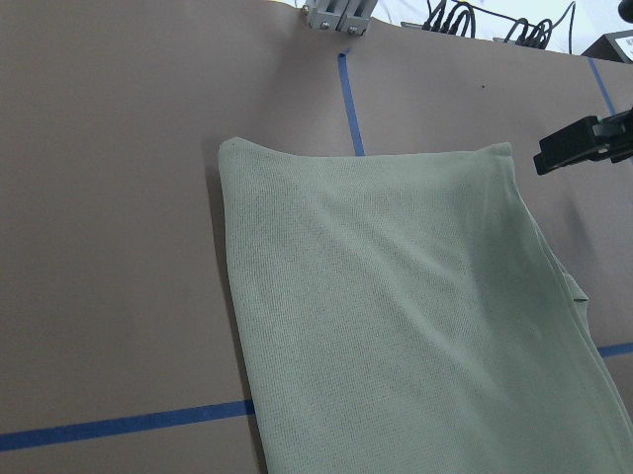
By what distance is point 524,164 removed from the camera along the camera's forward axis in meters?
0.526

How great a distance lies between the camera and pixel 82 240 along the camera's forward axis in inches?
13.27

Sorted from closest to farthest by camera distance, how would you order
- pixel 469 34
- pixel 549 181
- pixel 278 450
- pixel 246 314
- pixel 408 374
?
pixel 278 450 → pixel 246 314 → pixel 408 374 → pixel 549 181 → pixel 469 34

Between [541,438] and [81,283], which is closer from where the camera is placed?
[81,283]

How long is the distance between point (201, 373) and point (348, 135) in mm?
264

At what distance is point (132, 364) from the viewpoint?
316 millimetres

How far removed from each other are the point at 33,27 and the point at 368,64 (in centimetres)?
32.1

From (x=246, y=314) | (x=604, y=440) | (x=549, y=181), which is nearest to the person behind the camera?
(x=246, y=314)

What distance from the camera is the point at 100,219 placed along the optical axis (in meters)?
0.347

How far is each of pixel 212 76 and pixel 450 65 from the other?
289mm

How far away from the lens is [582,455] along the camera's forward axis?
0.398 m

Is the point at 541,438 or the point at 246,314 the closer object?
the point at 246,314

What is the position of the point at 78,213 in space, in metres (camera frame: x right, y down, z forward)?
(-0.178, -0.019, 0.343)

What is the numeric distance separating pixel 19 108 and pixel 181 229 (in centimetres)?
15.9

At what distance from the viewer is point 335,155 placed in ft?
1.455

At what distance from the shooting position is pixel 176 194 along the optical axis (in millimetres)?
375

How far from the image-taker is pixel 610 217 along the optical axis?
0.539 metres

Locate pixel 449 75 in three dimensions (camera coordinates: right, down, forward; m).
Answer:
(0.156, -0.194, 0.543)

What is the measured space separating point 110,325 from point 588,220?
505 mm

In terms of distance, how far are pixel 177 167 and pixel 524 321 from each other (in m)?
0.344

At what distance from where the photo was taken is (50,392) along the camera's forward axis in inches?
11.59

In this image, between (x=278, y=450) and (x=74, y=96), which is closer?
(x=278, y=450)

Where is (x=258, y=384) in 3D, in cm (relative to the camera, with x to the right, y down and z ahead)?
(-4.2, 10.5, 33.3)
